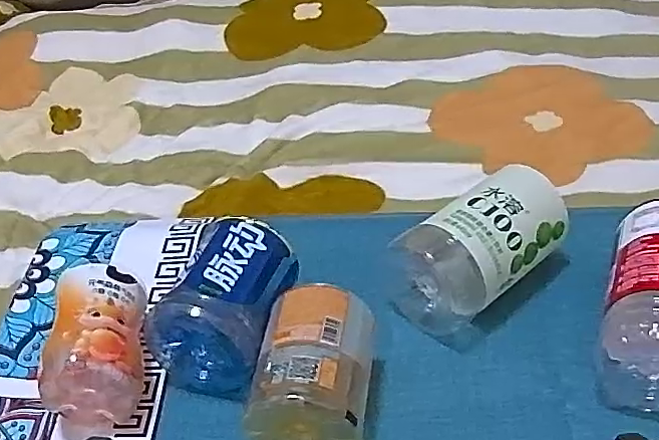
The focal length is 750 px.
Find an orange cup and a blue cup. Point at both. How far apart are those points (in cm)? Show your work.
Orange cup: at (310, 375), depth ≈ 34.5 cm
Blue cup: at (222, 297), depth ≈ 38.6 cm
Gap across the image ≈ 6.0 cm
Depth gap = 38.6 - 34.5 = 4.1 cm
Straight-line distance = √(gap across the image² + depth gap²) = √(6.0² + 4.1²) = 7.3 cm
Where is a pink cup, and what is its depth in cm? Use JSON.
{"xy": [92, 344], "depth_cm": 37.0}
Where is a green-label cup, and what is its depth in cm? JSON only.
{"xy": [481, 260], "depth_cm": 40.4}
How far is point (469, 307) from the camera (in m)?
0.424
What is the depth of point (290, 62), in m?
1.076
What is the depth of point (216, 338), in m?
0.387
